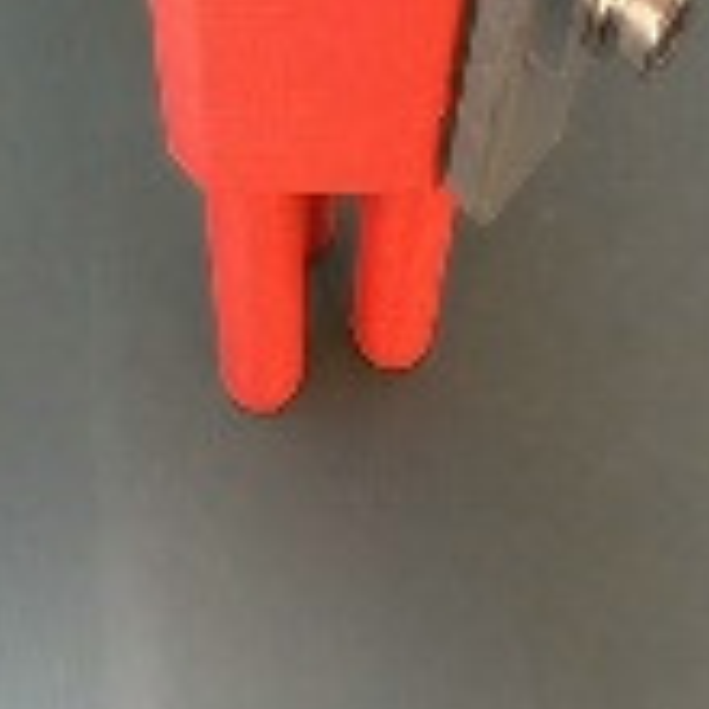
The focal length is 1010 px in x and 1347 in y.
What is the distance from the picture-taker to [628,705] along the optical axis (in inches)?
7.04

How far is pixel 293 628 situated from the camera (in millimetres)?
179

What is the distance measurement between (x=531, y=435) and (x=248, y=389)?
54 mm

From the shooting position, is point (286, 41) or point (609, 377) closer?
point (286, 41)

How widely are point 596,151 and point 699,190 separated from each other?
0.022 meters

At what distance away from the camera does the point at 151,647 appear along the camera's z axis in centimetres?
17.5

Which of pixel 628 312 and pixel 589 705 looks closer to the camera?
pixel 589 705

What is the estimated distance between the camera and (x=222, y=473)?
7.37 inches

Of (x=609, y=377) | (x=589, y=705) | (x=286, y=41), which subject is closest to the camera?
(x=286, y=41)

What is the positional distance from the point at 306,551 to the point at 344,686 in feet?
0.062

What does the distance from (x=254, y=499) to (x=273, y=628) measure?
18 mm

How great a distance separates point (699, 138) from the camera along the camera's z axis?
22.4 cm

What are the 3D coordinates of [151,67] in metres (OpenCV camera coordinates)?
(-0.045, -0.048, 0.219)

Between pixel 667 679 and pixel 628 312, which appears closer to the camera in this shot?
pixel 667 679

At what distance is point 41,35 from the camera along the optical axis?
0.220m

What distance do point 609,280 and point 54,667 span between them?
0.120 m

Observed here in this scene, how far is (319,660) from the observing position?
17.7 centimetres

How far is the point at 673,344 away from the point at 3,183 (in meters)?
0.138

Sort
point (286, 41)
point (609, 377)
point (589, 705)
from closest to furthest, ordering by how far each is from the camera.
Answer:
point (286, 41)
point (589, 705)
point (609, 377)

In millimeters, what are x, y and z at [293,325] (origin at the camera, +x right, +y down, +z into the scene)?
(-11, -4, 177)

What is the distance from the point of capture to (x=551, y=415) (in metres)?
0.197

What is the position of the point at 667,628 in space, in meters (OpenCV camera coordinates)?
(0.054, 0.035, 0.184)

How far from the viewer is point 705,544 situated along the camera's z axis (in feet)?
0.624
